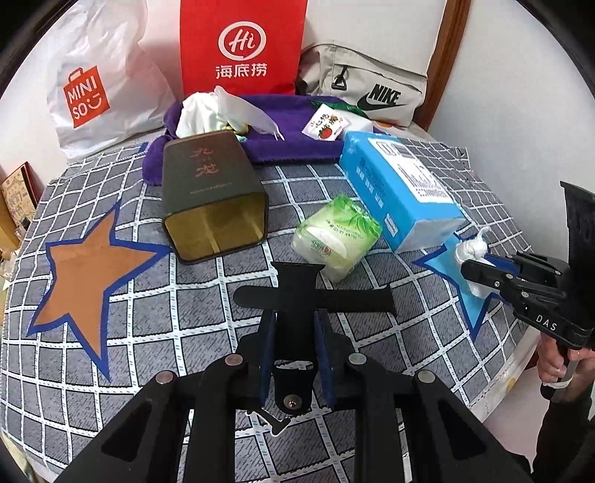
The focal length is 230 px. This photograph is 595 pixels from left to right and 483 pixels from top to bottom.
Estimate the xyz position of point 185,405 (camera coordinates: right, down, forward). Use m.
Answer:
(-0.037, 0.051, 0.060)

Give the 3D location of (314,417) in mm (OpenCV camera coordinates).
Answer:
(14, 109, 129)

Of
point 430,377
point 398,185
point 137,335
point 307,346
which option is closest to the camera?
point 430,377

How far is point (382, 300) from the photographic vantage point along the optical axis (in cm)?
18.7

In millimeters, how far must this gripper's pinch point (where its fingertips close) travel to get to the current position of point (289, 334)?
16

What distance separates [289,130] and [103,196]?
0.983 ft

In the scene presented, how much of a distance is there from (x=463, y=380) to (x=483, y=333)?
64 mm

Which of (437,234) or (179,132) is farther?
(179,132)

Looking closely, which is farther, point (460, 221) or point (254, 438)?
point (460, 221)

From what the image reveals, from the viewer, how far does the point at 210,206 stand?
0.145 meters

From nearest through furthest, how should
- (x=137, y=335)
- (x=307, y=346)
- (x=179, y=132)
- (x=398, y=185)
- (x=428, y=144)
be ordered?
(x=307, y=346) < (x=137, y=335) < (x=398, y=185) < (x=179, y=132) < (x=428, y=144)

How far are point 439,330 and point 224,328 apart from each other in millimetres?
190

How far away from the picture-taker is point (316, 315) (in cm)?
11.6

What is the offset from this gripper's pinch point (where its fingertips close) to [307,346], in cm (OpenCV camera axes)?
(0.7, 1.1, -1.9)

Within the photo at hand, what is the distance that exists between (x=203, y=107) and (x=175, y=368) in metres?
0.316

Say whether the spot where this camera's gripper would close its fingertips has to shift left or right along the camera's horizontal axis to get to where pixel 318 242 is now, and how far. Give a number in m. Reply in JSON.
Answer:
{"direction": "right", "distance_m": 0.021}

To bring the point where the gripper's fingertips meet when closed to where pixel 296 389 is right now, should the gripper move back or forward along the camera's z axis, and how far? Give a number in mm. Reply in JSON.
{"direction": "back", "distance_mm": 31}

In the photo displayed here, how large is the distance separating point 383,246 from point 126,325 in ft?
0.823

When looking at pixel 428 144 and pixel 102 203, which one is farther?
pixel 428 144

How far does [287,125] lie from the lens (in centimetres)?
34.7

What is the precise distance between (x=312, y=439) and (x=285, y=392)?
0.203ft

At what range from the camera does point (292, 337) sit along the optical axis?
0.377ft

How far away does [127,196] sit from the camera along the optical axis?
214 millimetres

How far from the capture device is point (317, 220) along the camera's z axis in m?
0.199

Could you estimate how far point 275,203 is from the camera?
239 millimetres

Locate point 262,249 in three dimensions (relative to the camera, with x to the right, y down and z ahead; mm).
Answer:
(-27, -8, 202)

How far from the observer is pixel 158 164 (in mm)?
215
